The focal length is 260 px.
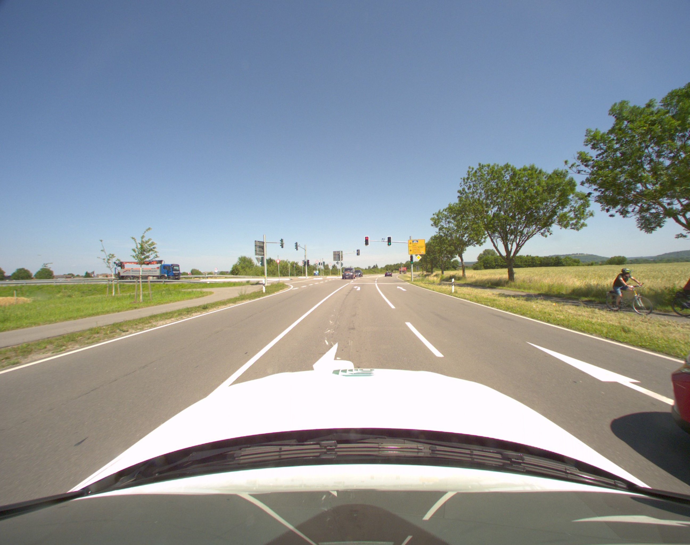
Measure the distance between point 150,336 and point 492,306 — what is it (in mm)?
11954

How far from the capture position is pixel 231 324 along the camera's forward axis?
303 inches

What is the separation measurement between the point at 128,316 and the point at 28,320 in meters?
3.77

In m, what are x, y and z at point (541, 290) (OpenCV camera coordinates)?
(14.94, 1.51, 20.07)

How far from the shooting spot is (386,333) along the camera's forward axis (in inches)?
250

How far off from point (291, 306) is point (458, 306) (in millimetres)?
7194

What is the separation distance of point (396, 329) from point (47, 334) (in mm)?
10258

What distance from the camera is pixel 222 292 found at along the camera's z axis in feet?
77.6

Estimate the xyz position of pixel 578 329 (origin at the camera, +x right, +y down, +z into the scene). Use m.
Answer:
(6.09, 1.53, 6.89)

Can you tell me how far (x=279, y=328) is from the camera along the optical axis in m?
7.00

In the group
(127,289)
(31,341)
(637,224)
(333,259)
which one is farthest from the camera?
(333,259)

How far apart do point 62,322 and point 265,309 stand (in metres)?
7.60

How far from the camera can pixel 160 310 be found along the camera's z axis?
1227cm

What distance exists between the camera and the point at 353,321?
780 centimetres

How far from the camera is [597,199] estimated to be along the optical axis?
13.3 meters

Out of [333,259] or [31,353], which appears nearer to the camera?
[31,353]

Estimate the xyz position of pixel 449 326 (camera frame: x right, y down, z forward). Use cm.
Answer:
(268, 148, 695)

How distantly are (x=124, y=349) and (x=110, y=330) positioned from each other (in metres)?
3.03

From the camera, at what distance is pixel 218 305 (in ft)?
40.6

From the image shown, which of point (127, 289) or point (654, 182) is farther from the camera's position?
point (127, 289)

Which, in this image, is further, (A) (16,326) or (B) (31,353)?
(A) (16,326)

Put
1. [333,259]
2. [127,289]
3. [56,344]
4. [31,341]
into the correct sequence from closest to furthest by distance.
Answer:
1. [56,344]
2. [31,341]
3. [127,289]
4. [333,259]

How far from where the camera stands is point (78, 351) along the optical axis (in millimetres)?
5251
